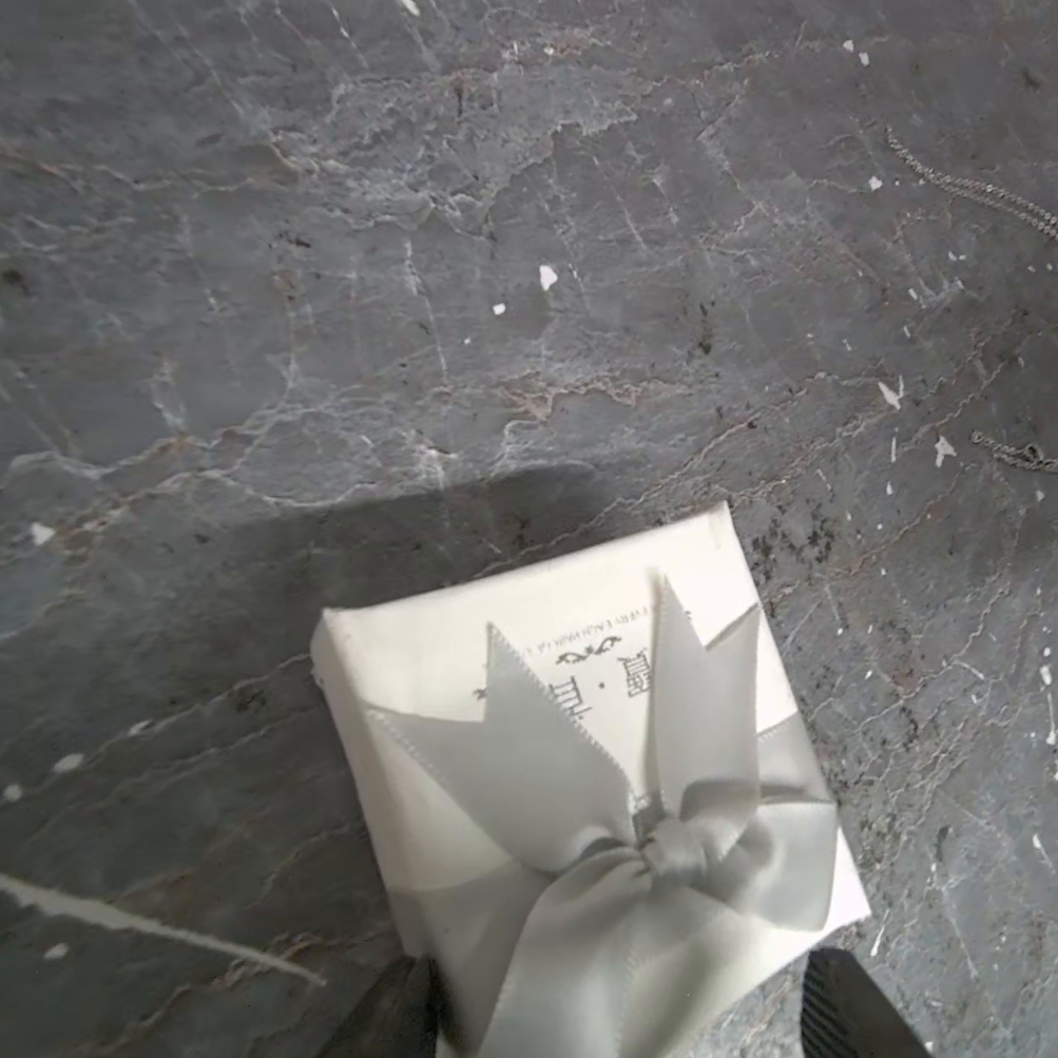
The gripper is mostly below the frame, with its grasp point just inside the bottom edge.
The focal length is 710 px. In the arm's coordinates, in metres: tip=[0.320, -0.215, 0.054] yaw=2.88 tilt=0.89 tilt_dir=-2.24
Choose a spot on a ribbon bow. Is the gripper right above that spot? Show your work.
Ribbon bow: pixel (731, 844)
Going straight down, the gripper lands at: (621, 1002)
Gap right in the image ≈ 0.018 m
Gap up in the image ≈ 0.019 m
Image right, in the arm's axes = (cos(yaw), sin(yaw)) = (cos(2.88), sin(2.88)) = (-0.966, 0.259)
Image up, in the arm's axes = (-sin(yaw), cos(yaw)) = (-0.259, -0.966)
Move = gap right × image right + gap up × image up = 0.018 × (-0.966, 0.259) + 0.019 × (-0.259, -0.966) = (-0.022, -0.014) m
Target = tip + move = (0.320, -0.215) + (-0.022, -0.014) = (0.298, -0.229) m
Length of the move = √((-0.022)² + (-0.014)²) = 0.026 m
Lined up (within 0.02 m)? 0.026 ≥ 0.02, so no
